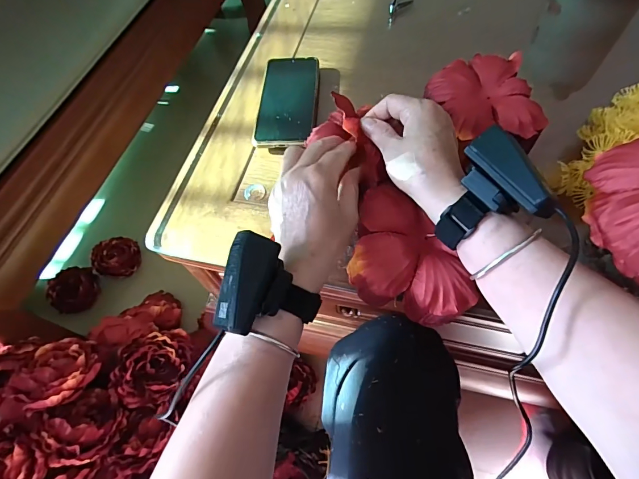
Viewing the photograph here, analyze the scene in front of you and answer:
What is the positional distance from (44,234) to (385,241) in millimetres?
687

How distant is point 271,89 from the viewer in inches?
19.29

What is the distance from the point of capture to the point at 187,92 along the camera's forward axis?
134.8 cm

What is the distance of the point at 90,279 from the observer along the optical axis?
93.5 cm

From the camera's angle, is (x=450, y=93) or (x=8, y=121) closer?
(x=450, y=93)

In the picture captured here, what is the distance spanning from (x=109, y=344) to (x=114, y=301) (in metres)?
0.413

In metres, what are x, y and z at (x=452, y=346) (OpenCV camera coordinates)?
(0.183, 0.146, 0.497)

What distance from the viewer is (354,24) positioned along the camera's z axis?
0.581 metres

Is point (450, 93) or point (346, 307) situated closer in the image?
point (450, 93)

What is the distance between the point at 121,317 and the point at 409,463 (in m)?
0.533

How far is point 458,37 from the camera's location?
557 mm

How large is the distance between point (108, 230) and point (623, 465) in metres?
1.115

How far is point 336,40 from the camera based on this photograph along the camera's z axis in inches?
22.14

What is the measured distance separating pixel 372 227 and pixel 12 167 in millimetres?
668

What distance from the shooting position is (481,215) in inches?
10.18

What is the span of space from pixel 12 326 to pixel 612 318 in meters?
0.863

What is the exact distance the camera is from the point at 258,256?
0.266m

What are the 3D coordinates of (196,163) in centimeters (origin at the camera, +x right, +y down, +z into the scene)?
(-15.0, -9.3, 46.2)

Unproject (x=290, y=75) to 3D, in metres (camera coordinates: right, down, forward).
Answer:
(-0.038, -0.221, 0.501)

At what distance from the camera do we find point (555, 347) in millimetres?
234

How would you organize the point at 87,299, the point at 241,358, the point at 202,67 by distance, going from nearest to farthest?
the point at 241,358 → the point at 87,299 → the point at 202,67

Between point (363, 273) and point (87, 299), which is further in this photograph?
point (87, 299)

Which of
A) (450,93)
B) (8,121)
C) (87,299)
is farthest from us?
(87,299)
